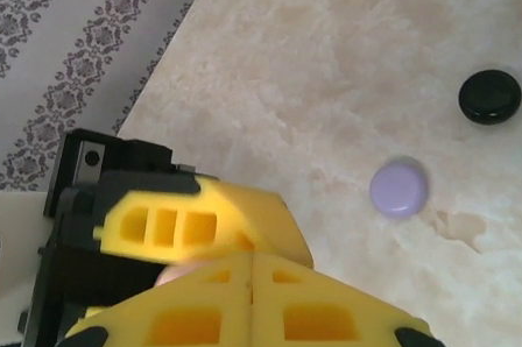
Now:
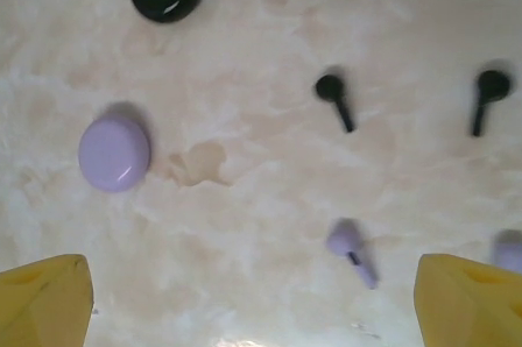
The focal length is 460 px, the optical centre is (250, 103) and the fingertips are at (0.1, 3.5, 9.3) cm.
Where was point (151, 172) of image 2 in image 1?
[418, 216]
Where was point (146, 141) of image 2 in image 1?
[425, 193]
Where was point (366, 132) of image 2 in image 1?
out of view
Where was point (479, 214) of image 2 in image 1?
out of view
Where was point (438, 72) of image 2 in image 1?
out of view
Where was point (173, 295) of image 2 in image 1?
[397, 306]
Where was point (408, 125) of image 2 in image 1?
out of view
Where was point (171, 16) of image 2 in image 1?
[484, 120]
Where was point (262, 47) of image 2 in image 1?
out of view
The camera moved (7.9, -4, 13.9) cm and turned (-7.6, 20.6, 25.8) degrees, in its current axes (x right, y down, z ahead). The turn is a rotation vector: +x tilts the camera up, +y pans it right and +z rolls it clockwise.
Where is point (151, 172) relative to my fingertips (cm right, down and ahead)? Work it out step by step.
Match in image 1: (418, 216)
Lens distortion: small
With the camera's turn undone = (418, 216) rotated by (7.6, -20.6, -25.8) degrees = (266, 107)
Parallax in x = 266 − 151 = 115 px
Pixels from centre = 266 − 250 = 16 px
Depth = (focal length × move right − pixels from centre × move ahead) / parallax = (460 × 7.9 − 16 × 13.9) / 115 = (3634 − 222.4) / 115 = 3411.6 / 115 = 29.7 cm
Right of the camera = (x − centre x) × depth / focal length = (151 − 250) × 29.7 / 460 = -6.4 cm
Down from the camera = (y − centre y) × depth / focal length = (172 − 103) × 29.7 / 460 = 4.5 cm
Offset = (right, down, depth) − fingertips = (-6.4, 4.5, 29.7) − (0.1, 3.5, 9.3) = (-6.5, 1.0, 20.4) cm
Is that point where the fingertips would close? no
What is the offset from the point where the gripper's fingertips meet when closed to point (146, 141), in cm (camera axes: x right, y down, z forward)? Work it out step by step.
Match in image 1: (425, 193)
Lens distortion: small
With the camera's turn undone = (425, 193) rotated by (7.6, -20.6, -25.8) degrees = (263, 85)
Parallax in x = 263 − 146 = 117 px
Pixels from centre = 263 − 250 = 13 px
Depth = (focal length × move right − pixels from centre × move ahead) / parallax = (460 × 7.9 − 13 × 13.9) / 117 = (3634 − 180.7) / 117 = 3453.3 / 117 = 29.5 cm
Right of the camera = (x − centre x) × depth / focal length = (146 − 250) × 29.5 / 460 = -6.7 cm
Down from the camera = (y − centre y) × depth / focal length = (141 − 103) × 29.5 / 460 = 2.4 cm
Offset = (right, down, depth) − fingertips = (-6.7, 2.4, 29.5) − (0.1, 3.5, 9.3) = (-6.8, -1.1, 20.2) cm
Is that point where the fingertips would close? no
